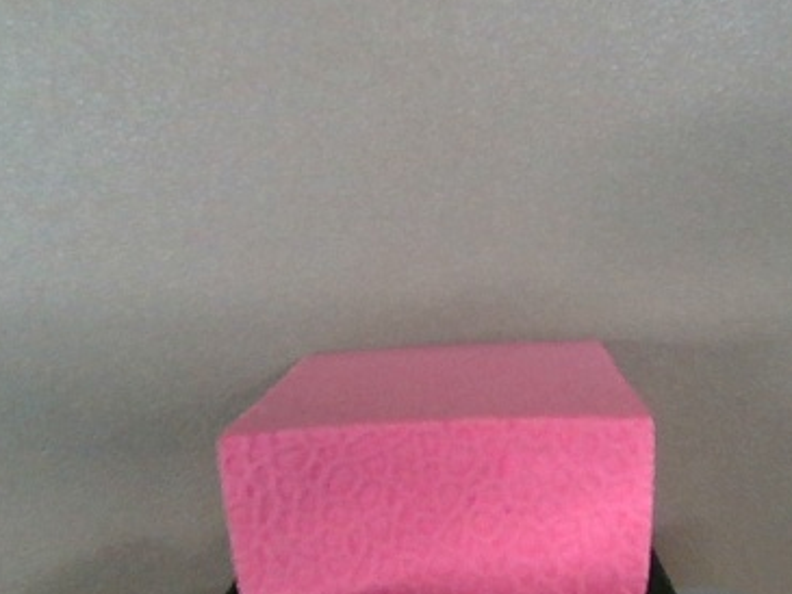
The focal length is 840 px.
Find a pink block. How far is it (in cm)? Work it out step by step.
Position in the image: (439, 504)
Endpoints: (233, 545), (647, 545)
Apparent span = 647 - 233 = 414 px
Real span ~ 5.6 cm
Depth = focal length * real span / apparent span = 840 * 5.6 / 414 = 11.4 cm
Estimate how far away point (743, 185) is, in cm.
17.0
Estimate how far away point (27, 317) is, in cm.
17.0
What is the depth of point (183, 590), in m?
0.18
